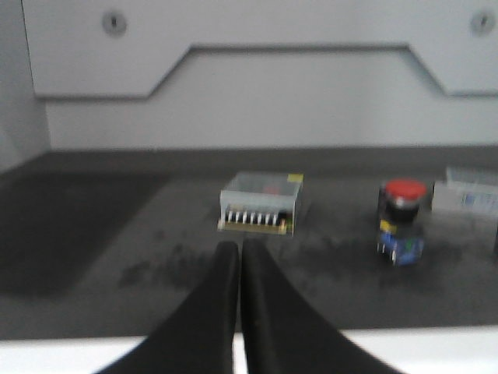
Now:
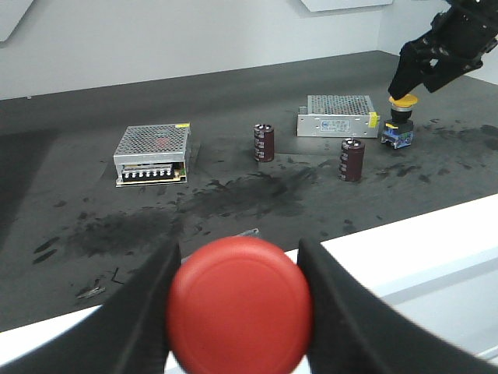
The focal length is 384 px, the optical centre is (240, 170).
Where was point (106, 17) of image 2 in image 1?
[236, 84]
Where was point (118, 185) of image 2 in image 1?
[219, 229]
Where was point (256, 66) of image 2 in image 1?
[379, 145]
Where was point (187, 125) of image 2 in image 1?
[300, 178]
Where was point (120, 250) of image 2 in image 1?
hidden
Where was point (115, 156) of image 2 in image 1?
[222, 192]
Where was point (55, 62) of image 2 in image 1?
[184, 120]
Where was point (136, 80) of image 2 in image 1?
[253, 144]
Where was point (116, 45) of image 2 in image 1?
[240, 110]
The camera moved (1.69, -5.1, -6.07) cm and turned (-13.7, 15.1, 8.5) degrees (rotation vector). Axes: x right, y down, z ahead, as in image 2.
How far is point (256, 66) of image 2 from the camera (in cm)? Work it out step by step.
Same point in image 1: (379, 145)
Lens distortion: small
Without the rotation = (379, 145) rotated by (13.7, -15.1, -8.5) degrees = (264, 40)
Disparity in y = 40 - 66 = -26 px
Pixels from centre = 40 - 170 = -130 px
Depth = (focal length * move down - pixels from centre * move ahead) / disparity = (384 * (-5.1) - (-130) * (-6.07)) / (-26) = (-1958.4 - 789.1) / (-26) = -2747.5 / (-26) = 105.7 cm
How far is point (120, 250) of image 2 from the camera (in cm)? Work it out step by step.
Same point in image 1: hidden, so can't triangulate
Estimated depth ≈ 41.2 cm
